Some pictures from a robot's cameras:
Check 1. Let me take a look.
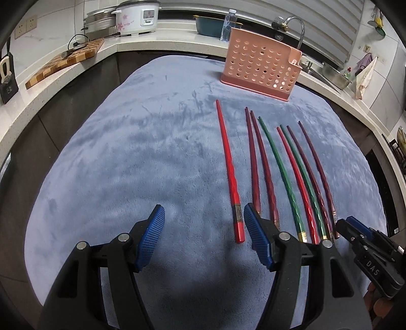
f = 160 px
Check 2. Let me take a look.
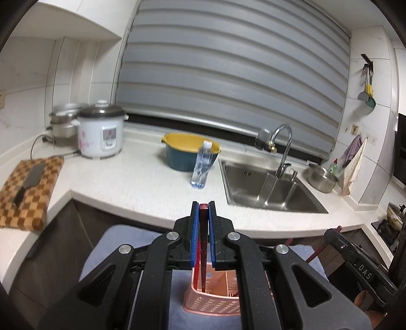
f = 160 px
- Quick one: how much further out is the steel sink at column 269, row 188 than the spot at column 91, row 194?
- 52.6 cm
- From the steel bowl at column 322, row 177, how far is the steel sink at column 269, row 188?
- 37.5 cm
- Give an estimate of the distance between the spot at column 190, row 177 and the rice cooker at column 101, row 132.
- 42.7 cm
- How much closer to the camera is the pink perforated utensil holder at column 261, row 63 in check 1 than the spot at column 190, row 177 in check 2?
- 36.8 cm
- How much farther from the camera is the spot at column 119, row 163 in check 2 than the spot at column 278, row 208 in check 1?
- 45.7 cm
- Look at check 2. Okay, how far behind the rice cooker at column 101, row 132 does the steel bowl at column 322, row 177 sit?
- 24.2 cm
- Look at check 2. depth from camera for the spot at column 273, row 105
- 86.7 cm
